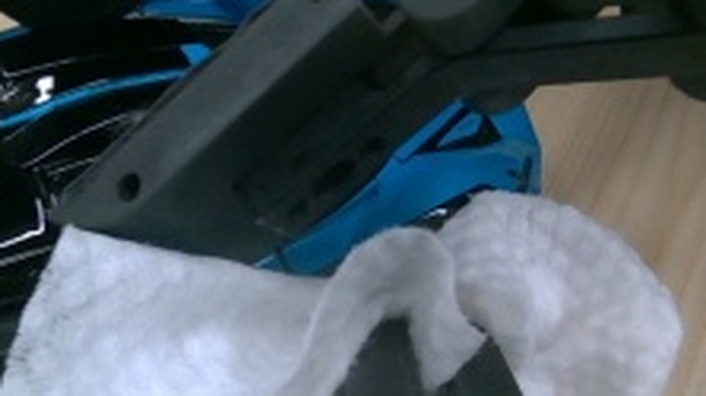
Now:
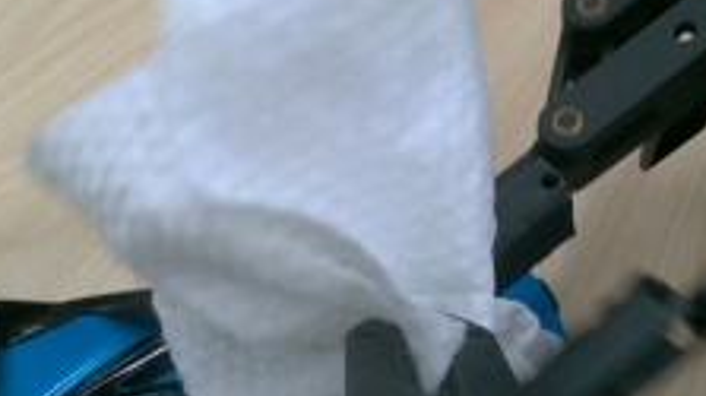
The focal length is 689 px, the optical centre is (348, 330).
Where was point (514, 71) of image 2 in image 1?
out of view
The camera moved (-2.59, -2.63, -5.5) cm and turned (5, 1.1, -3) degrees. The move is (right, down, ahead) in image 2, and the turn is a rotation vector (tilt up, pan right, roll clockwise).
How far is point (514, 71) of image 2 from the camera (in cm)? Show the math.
In image 1: out of view, so can't triangulate
Estimated depth ≈ 26.1 cm
